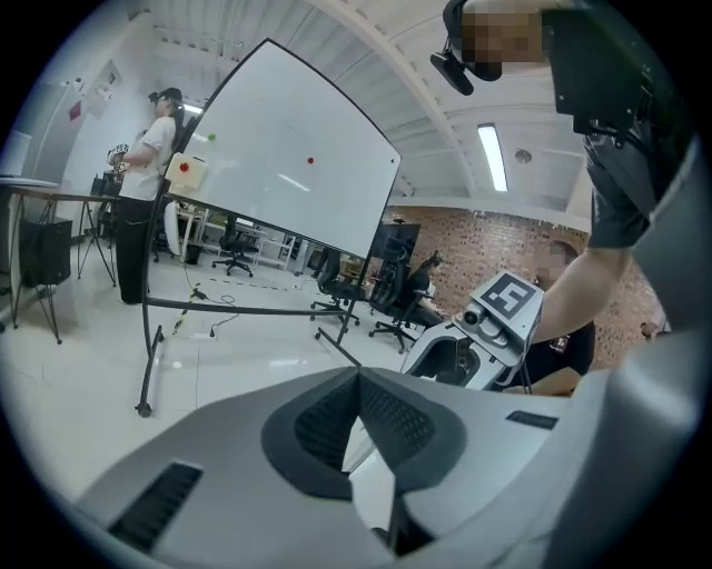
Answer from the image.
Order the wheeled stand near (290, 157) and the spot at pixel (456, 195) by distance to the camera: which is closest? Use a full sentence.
Comparing the wheeled stand near (290, 157) with the spot at pixel (456, 195), the nearer to the camera is the wheeled stand near (290, 157).

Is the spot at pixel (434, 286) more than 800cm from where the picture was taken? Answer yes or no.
No.

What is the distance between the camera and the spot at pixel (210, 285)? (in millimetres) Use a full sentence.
The estimated depth of the spot at pixel (210, 285) from the camera is 1788mm.

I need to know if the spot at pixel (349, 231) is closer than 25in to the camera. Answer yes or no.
No.

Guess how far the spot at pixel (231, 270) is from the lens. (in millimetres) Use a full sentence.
In camera coordinates, the spot at pixel (231, 270) has a depth of 2635mm.

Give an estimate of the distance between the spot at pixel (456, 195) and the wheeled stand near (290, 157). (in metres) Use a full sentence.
The distance from the spot at pixel (456, 195) to the wheeled stand near (290, 157) is 4.111m.

